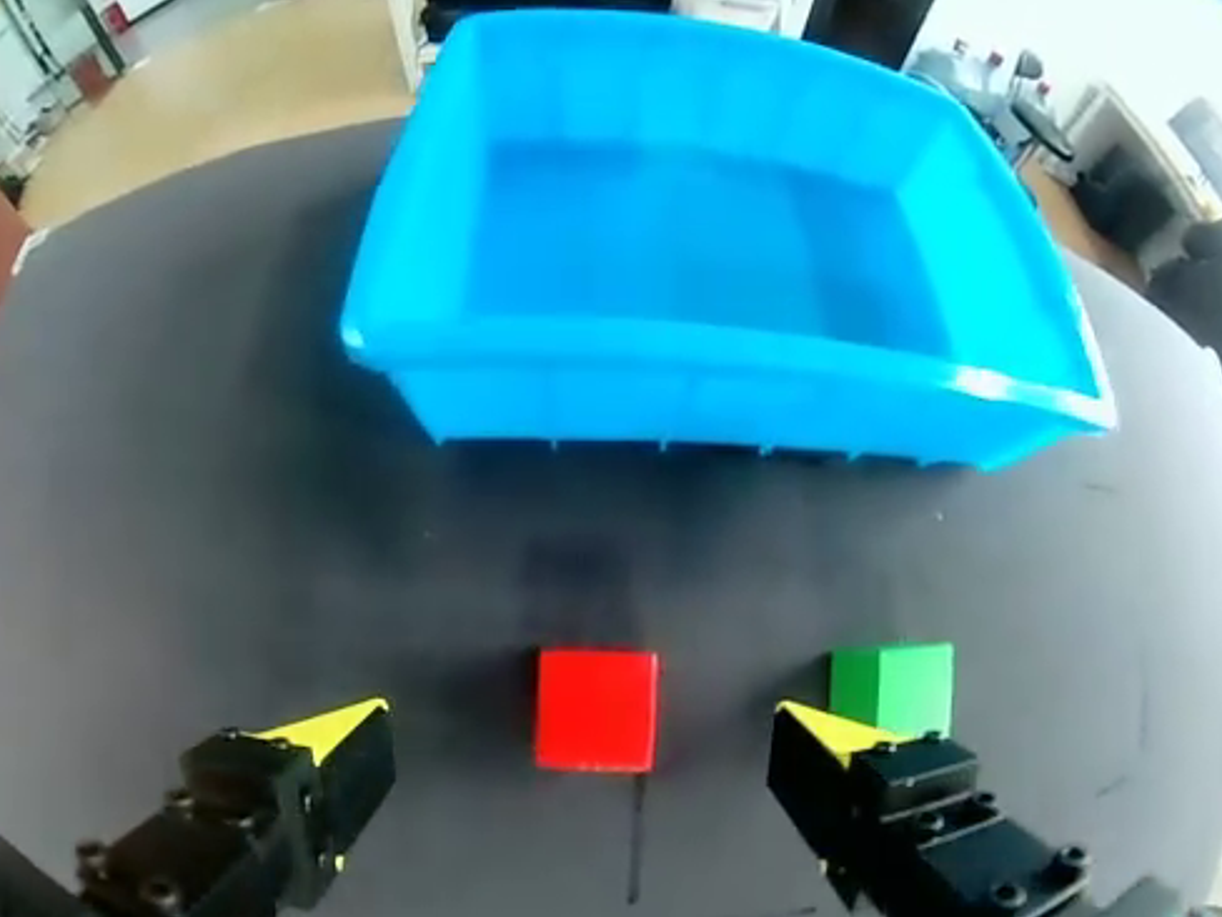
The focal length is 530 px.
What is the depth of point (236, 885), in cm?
4.2
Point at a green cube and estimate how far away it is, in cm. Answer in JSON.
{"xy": [892, 687], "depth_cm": 12.3}
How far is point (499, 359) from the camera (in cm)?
10.2
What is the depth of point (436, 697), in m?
0.150
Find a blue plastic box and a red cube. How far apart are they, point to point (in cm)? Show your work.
Blue plastic box: pixel (652, 229), depth ≈ 18.3 cm
Red cube: pixel (597, 695), depth ≈ 12.5 cm
Offset across the image ≈ 15.9 cm
Depth offset = 18.3 - 12.5 = 5.8 cm
Total distance = sqrt(offset across the image^2 + depth offset^2) = sqrt(15.9^2 + 5.8^2) = 16.9 cm
